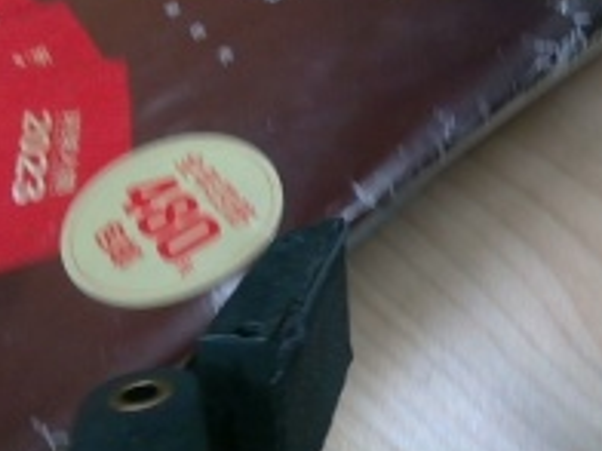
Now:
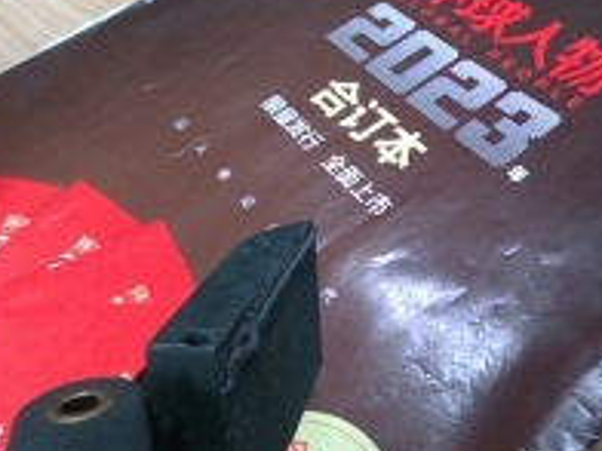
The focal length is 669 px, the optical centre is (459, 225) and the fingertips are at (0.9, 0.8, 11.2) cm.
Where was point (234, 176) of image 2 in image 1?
out of view
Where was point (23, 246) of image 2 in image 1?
out of view
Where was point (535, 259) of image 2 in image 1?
[414, 35]
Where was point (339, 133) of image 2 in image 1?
out of view
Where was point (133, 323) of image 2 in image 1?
[37, 82]
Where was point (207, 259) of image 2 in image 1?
[109, 31]
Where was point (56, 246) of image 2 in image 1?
out of view
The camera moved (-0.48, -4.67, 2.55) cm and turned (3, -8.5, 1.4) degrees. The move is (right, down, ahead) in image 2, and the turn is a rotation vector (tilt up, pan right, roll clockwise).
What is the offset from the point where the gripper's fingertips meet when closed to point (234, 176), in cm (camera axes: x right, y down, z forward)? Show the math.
Match in image 1: out of view, so can't triangulate
Depth by eye ≈ 17.1 cm
Right of the camera = (x - centre x) × depth / focal length = (234 - 459) × 17.1 / 669 = -5.8 cm
Down from the camera = (y - centre y) × depth / focal length = (176 - 225) × 17.1 / 669 = -1.3 cm
From the fingertips = (right, down, depth) - fingertips = (-5.8, -1.3, 17.1) - (0.9, 0.8, 11.2) = (-6.7, -2.1, 5.9) cm
Between the fingers? no
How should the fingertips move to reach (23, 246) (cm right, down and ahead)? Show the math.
Match in image 1: out of view, so can't triangulate
Depth by eye ≈ 16.7 cm
Right of the camera = (x - centre x) × depth / focal length = (23 - 459) × 16.7 / 669 = -10.9 cm
Down from the camera = (y - centre y) × depth / focal length = (246 - 225) × 16.7 / 669 = 0.5 cm
From the fingertips = (right, down, depth) - fingertips = (-10.9, 0.5, 16.7) - (0.9, 0.8, 11.2) = (-11.8, -0.3, 5.5) cm
Between the fingers? no
